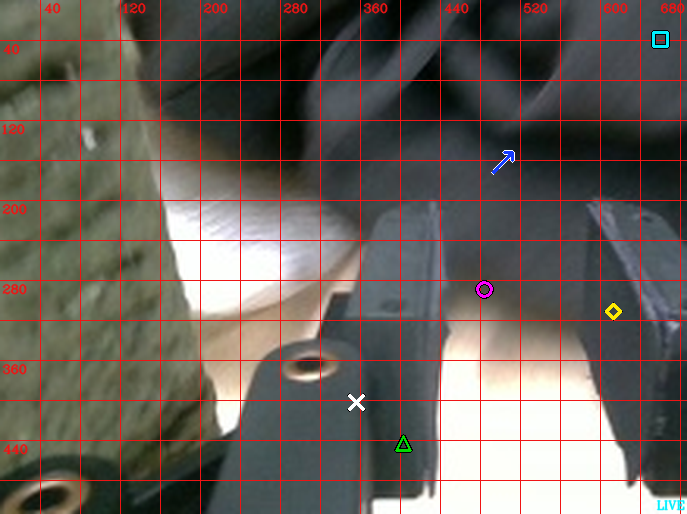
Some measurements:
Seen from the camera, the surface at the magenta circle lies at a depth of 17.7 cm.
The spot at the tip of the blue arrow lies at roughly 18.1 cm from the camera.
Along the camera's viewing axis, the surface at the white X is 6.8 cm out.
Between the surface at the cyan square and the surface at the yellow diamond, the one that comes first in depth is the surface at the yellow diamond.
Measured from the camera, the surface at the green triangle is 7.7 cm away.
